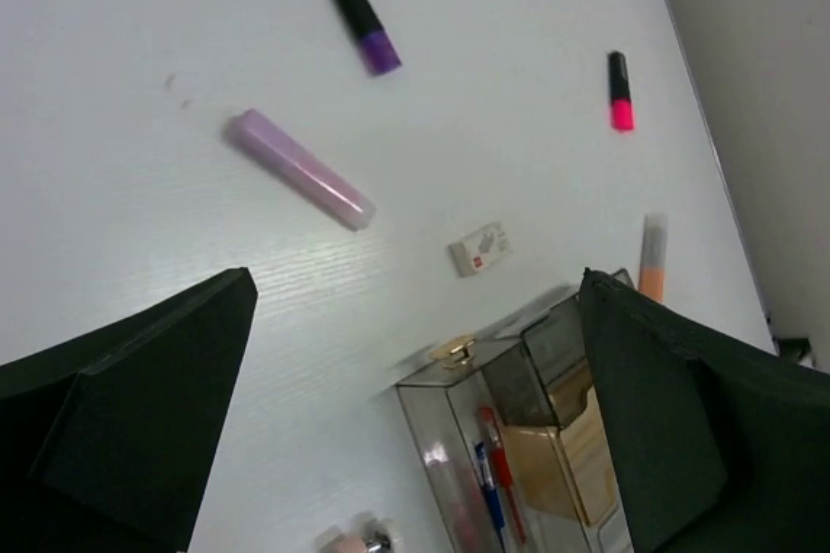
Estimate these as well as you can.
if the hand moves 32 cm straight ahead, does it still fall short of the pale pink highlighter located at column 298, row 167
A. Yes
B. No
B. No
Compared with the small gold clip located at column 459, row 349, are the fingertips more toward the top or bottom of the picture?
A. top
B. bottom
A. top
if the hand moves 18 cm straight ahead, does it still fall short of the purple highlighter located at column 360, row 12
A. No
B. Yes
B. Yes
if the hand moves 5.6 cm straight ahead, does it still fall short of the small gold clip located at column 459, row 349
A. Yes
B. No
A. Yes
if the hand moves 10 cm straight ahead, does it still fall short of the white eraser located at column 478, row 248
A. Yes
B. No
A. Yes
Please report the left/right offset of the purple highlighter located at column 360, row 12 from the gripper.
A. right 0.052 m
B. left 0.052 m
B. left 0.052 m
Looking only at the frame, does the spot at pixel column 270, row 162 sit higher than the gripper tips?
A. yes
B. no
A. yes
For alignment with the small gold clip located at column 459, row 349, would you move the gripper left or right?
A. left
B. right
B. right
